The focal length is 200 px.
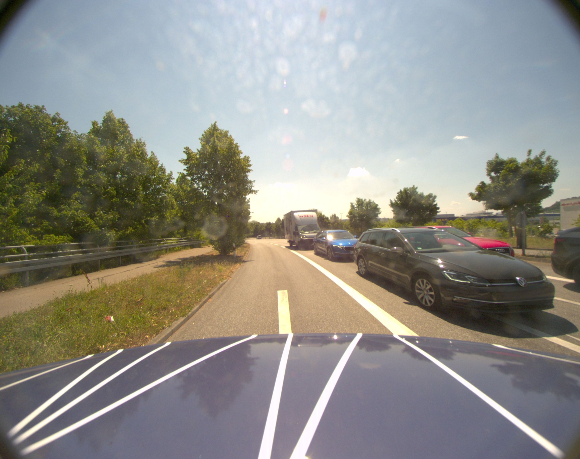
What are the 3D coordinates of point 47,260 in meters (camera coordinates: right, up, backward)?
(-8.51, -1.00, -7.11)

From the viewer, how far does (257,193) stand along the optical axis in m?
13.3

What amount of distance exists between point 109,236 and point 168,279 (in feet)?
17.1

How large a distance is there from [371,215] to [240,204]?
3381 cm

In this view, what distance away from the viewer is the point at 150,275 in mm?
7953

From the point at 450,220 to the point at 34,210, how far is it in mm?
57099

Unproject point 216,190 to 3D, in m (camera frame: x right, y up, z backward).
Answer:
(-4.56, 2.47, -12.37)

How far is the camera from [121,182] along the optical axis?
423 inches

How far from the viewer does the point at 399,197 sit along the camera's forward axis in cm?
3432

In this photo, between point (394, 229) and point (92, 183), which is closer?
point (92, 183)

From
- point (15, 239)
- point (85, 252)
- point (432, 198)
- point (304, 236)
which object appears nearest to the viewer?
point (15, 239)

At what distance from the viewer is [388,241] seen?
17.4 feet

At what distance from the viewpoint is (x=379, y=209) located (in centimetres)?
4204

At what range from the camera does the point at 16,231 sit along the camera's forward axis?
6.32 meters

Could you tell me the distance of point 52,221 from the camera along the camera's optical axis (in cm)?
745

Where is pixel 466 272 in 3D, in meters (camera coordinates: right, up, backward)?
(2.93, -0.68, -3.41)

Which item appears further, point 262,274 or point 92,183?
point 92,183

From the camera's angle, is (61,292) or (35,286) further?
(35,286)

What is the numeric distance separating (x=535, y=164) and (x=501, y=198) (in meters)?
3.60

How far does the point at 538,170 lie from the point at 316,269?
78.6ft

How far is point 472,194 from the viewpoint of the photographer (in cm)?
2122

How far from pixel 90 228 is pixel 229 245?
6.38 m

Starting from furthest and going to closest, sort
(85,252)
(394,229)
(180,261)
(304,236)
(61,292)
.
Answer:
1. (394,229)
2. (304,236)
3. (180,261)
4. (85,252)
5. (61,292)
